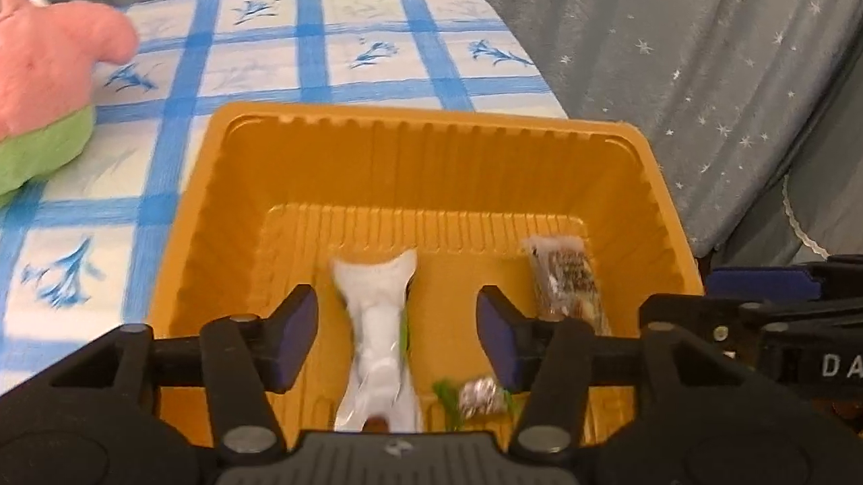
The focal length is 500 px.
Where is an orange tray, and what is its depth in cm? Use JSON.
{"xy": [289, 188], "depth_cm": 31.9}
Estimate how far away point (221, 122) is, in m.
0.284
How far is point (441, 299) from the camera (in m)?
0.289
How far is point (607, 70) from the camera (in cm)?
85.0
